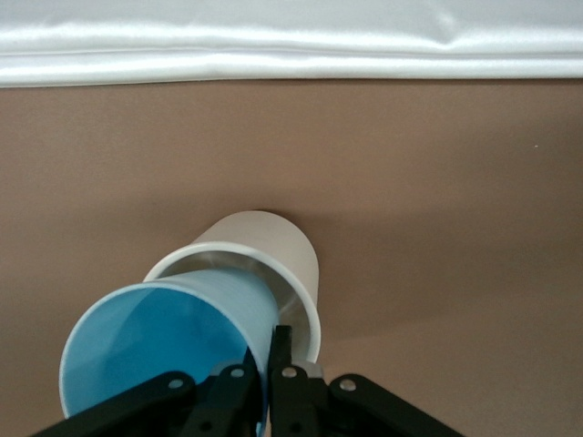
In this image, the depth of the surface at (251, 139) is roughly 22.9 cm.
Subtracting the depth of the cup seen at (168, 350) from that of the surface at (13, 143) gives 7.4 cm.
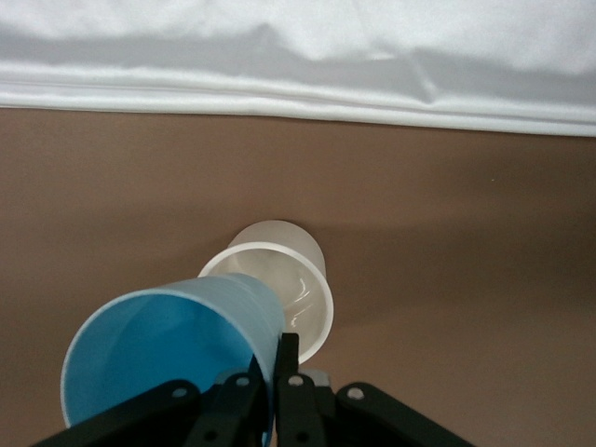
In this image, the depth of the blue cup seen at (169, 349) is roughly 17.7 cm.
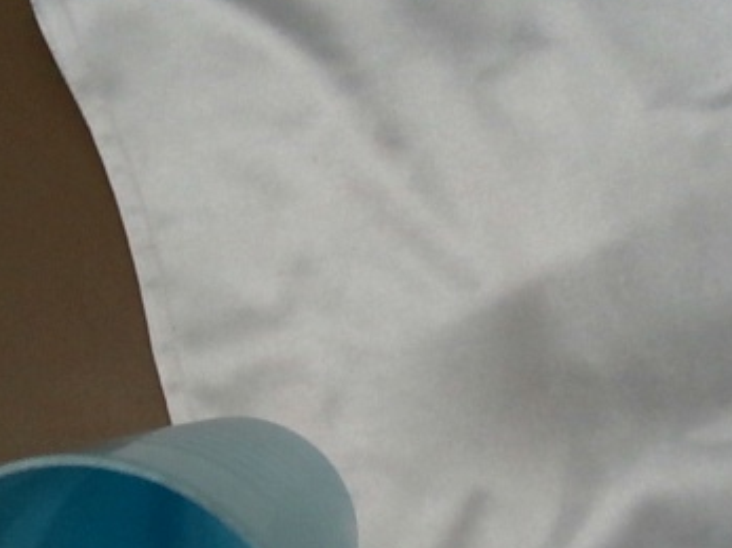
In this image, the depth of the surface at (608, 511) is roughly 31.6 cm.
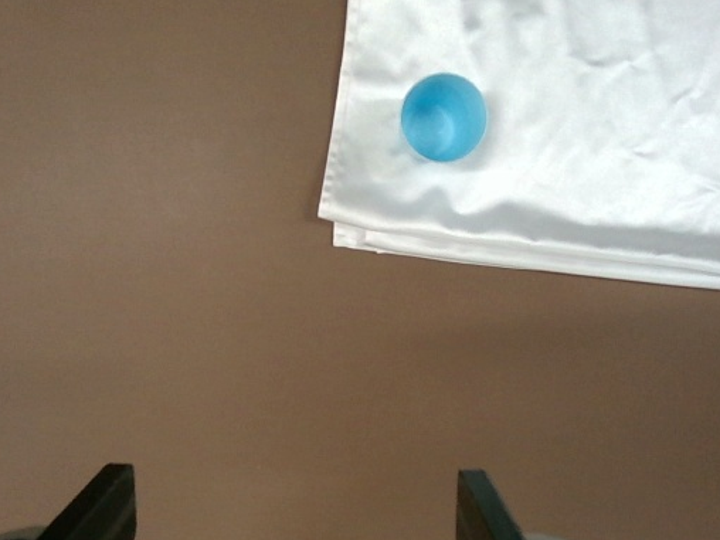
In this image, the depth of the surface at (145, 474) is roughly 59.4 cm.
